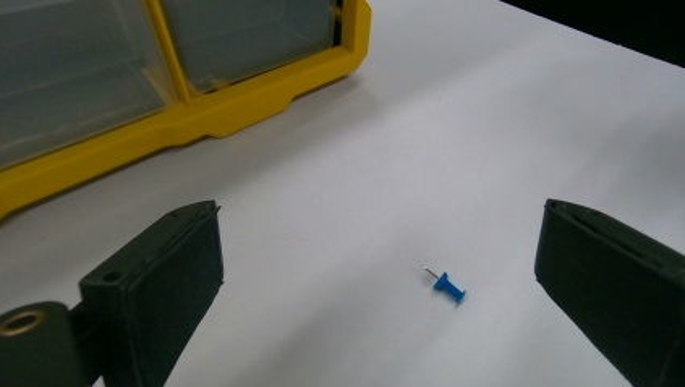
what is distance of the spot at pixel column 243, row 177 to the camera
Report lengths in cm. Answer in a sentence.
In this image, the depth of the spot at pixel column 243, row 177 is roughly 20.2 cm.
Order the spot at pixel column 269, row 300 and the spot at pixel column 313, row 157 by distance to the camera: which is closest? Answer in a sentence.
Comparing how far the spot at pixel column 269, row 300 and the spot at pixel column 313, row 157 are from the camera, the nearer is the spot at pixel column 269, row 300.
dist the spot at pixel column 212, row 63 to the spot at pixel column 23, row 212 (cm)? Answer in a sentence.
The estimated distance from the spot at pixel column 23, row 212 to the spot at pixel column 212, row 63 is 12.6 cm.
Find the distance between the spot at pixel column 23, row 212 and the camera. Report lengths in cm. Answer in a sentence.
The distance between the lens and the spot at pixel column 23, row 212 is 17.9 cm.
